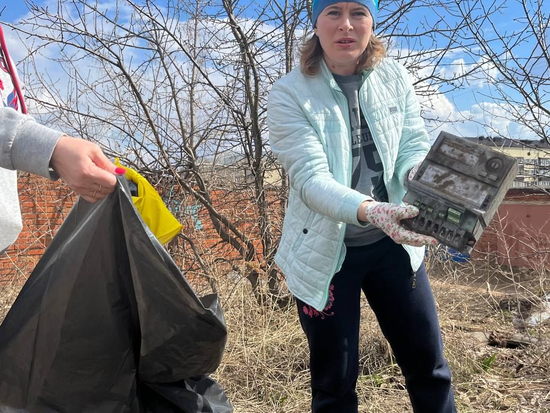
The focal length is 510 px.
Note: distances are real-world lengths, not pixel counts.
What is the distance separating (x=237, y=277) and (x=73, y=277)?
2.97 metres

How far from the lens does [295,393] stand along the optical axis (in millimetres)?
3063

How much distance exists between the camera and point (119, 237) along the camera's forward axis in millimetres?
1458

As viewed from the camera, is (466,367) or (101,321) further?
(466,367)

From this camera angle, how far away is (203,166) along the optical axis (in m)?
4.78

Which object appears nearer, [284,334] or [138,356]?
[138,356]

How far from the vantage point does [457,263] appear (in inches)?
183

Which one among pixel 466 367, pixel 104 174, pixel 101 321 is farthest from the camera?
pixel 466 367

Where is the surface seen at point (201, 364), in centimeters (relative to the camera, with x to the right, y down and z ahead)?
(-23, 49, 157)

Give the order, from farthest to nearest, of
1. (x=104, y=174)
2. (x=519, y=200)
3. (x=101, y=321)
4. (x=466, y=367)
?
1. (x=519, y=200)
2. (x=466, y=367)
3. (x=101, y=321)
4. (x=104, y=174)

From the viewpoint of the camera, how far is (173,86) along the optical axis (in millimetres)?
4693

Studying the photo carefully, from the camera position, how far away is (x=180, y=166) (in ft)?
15.5

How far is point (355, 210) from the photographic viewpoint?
1.61 m

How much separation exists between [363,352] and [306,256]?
2039 mm

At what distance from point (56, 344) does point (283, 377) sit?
2.17 metres

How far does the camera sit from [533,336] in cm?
389

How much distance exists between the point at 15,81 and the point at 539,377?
3464 mm

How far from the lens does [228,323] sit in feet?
12.5

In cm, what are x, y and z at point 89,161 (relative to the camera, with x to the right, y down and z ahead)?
(-42, -10, 118)

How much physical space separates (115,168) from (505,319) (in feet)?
15.0

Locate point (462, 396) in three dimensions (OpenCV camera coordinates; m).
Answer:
(1.16, 1.17, 3.07)

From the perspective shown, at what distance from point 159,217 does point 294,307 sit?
2839 millimetres

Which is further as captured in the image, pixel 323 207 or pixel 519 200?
pixel 519 200
